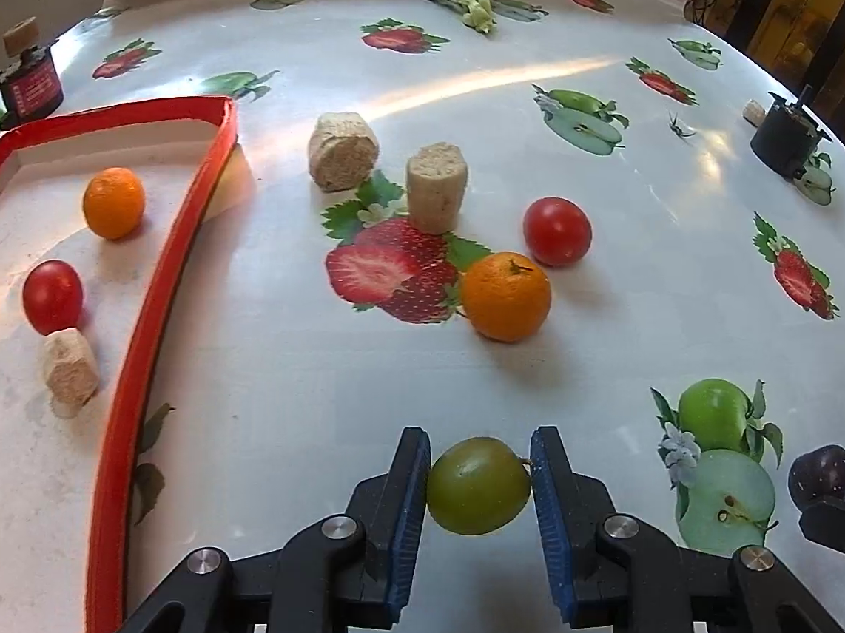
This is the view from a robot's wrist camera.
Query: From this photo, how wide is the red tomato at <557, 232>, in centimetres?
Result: Approx. 3.2cm
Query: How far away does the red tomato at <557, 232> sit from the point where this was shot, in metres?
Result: Approx. 0.197m
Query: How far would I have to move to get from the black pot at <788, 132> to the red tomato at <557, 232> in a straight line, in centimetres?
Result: Approx. 30.7cm
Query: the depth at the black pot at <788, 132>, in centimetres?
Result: Approx. 31.8cm
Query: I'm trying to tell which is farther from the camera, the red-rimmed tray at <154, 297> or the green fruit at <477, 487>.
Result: The red-rimmed tray
